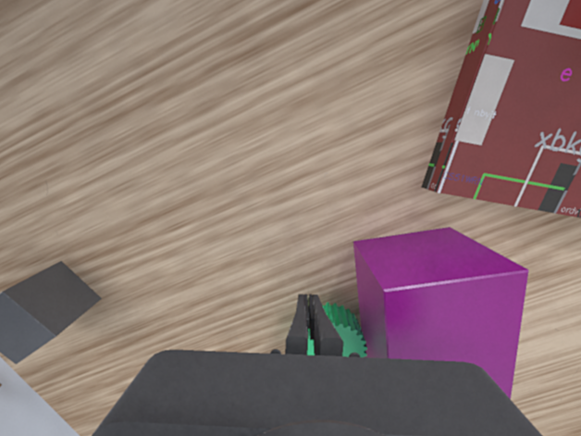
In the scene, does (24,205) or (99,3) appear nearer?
(99,3)

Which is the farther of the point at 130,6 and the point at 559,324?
the point at 559,324

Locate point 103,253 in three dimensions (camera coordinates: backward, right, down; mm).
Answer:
(-185, -141, 27)

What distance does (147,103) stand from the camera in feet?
0.51

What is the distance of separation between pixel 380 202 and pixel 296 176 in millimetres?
62

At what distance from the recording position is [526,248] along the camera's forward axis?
18.3 centimetres

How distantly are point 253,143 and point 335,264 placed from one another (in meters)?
0.11

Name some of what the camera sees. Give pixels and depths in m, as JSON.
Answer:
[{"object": "block", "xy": [39, 310], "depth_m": 0.158}, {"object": "box", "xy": [440, 301], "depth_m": 0.123}]

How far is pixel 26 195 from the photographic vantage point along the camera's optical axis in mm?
172

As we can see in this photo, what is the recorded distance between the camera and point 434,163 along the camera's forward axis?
0.522 ft

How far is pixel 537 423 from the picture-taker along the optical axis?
0.24 meters

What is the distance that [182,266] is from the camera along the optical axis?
0.617 ft

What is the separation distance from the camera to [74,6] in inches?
5.49

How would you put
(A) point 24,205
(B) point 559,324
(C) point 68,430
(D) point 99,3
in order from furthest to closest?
(C) point 68,430
(B) point 559,324
(A) point 24,205
(D) point 99,3

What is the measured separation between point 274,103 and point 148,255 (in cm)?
14.3

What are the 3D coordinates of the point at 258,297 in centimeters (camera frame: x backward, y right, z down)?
(-19.6, -2.5, 6.4)

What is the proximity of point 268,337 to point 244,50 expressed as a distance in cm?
21.0

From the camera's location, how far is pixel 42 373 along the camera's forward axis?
220 mm
